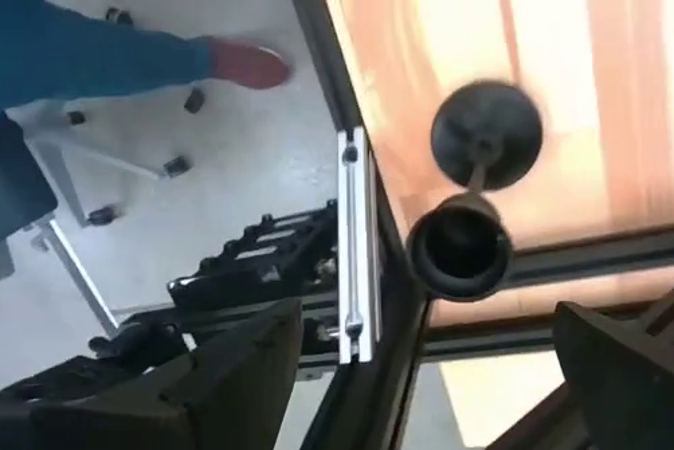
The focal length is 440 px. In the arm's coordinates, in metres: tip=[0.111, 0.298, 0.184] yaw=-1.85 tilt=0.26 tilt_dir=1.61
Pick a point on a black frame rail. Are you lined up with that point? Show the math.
Black frame rail: at (390, 242)
Going straight down, the gripper lands at: (447, 255)
Gap right in the picture ≈ -0.055 m
Gap up in the picture ≈ -0.068 m (as if seen from straight overhead; perspective puts the point's pixel above the landing spot)
Picture right, in the arm's axes = (cos(yaw), sin(yaw)) = (cos(-1.85), sin(-1.85)) = (-0.276, -0.961)
Picture up, in the arm's axes = (-sin(yaw), cos(yaw)) = (0.961, -0.276)
Move = gap right * picture right + gap up * picture up = -0.055 * (-0.276, -0.961) + (-0.068) * (0.961, -0.276) = (-0.050, 0.072) m
Target = tip + move = (0.111, 0.298) + (-0.050, 0.072) = (0.061, 0.370) m
Length of the move = sqrt((-0.050)^2 + 0.072^2) = 0.088 m
Lined up (within 0.02 m)? 0.088 >= 0.02, so no
